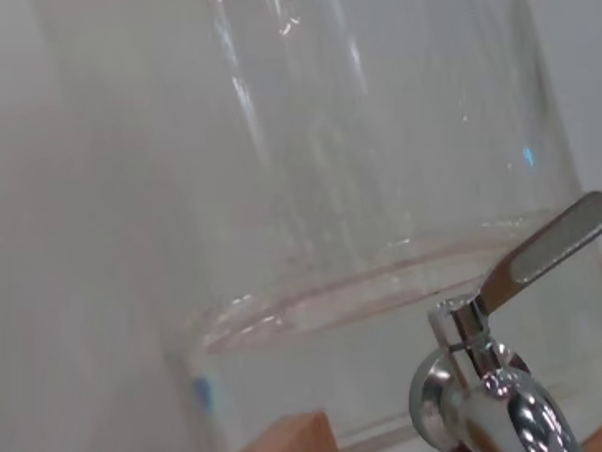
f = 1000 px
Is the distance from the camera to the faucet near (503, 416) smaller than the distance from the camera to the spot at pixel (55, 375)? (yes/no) Yes
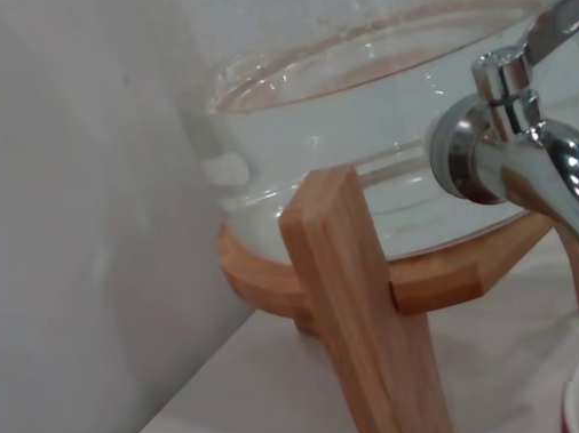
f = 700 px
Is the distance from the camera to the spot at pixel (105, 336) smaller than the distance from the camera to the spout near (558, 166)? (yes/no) No
